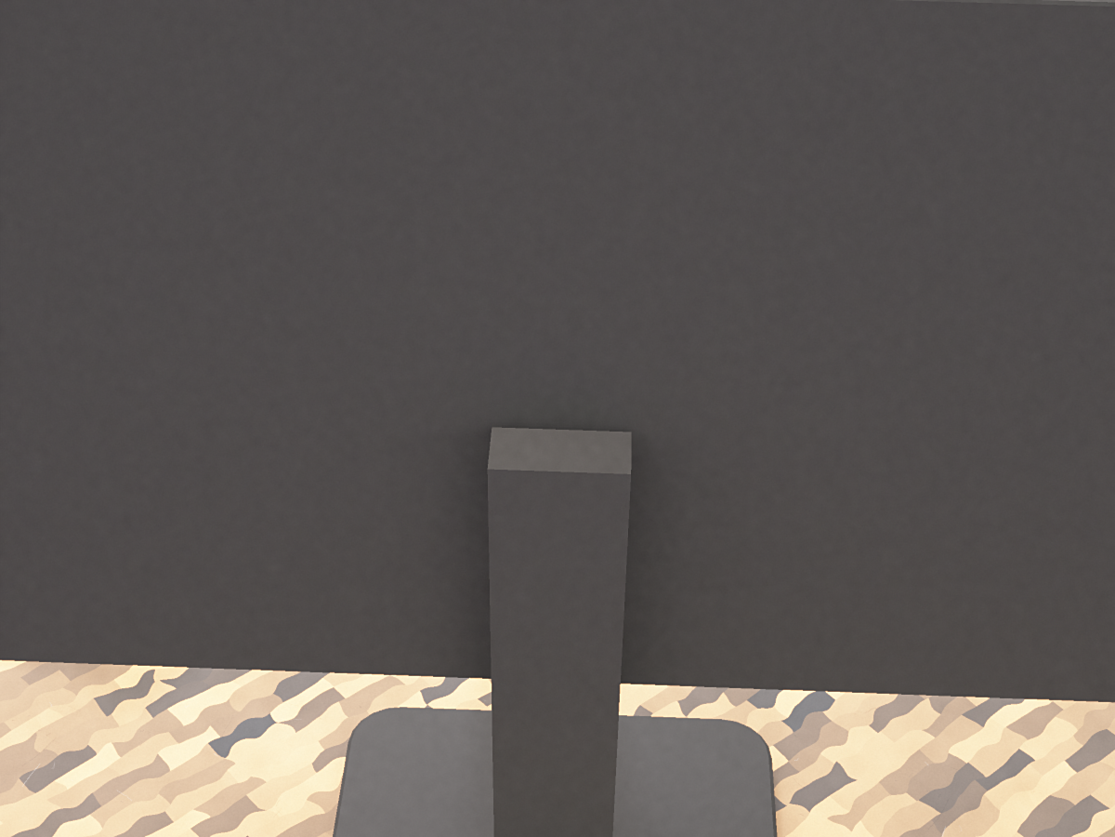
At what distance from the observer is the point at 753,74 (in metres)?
0.603

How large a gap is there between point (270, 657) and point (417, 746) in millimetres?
154

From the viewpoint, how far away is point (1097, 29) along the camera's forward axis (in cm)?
58.8

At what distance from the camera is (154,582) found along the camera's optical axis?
77.0cm

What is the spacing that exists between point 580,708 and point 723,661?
6.8 cm

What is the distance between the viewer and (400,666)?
79.8 cm

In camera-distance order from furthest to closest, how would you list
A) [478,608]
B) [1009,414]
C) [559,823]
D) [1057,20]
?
[559,823] > [478,608] > [1009,414] > [1057,20]

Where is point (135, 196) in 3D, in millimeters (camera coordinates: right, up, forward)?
(-152, 80, 644)

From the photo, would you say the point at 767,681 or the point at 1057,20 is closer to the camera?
the point at 1057,20

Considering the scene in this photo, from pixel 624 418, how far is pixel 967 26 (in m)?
0.202

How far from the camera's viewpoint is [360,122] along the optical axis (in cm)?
62.1

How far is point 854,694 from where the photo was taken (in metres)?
0.971

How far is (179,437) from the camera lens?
717mm

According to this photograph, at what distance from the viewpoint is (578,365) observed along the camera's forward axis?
0.686 metres

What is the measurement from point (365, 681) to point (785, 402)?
1.220ft

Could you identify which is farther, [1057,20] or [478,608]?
[478,608]

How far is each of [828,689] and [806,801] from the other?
140mm

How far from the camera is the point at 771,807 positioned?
89.9cm

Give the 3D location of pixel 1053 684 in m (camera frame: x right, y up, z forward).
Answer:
(0.218, -0.117, 0.789)

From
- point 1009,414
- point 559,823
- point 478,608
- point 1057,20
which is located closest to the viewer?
point 1057,20

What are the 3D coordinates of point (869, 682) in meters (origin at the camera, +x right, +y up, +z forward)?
(0.138, -0.117, 0.793)

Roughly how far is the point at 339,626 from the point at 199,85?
267mm
